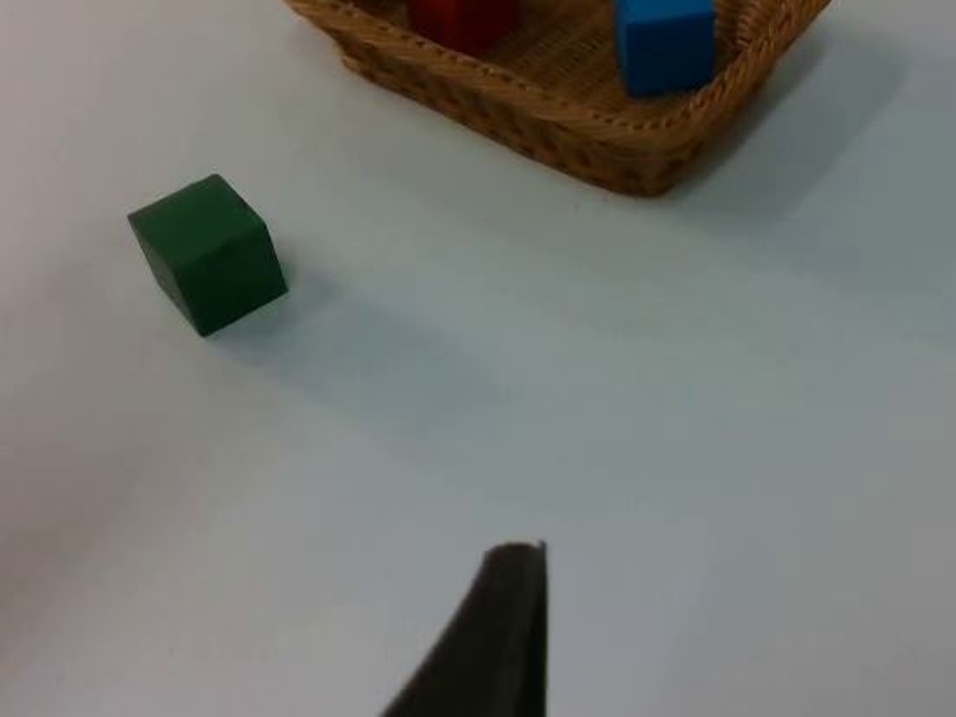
Please tell me the depth of the basket as seen from the camera. (Unit: cm) Spell it out. -> Fifty-three centimetres.
4.4 centimetres: is the green cube wider than that? (yes/no) -> Yes.
How far from the camera would you say the green cube is (cm)? Spell it out. -> Forty-nine centimetres.
